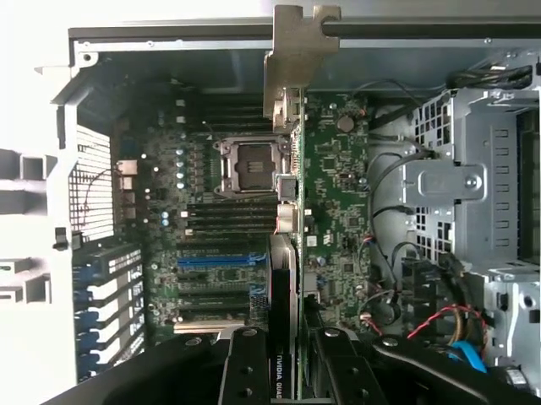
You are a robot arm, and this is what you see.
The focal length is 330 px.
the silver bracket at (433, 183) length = 9 cm
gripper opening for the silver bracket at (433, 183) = 5 cm
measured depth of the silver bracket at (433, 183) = 34 cm
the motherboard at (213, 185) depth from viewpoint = 42 cm
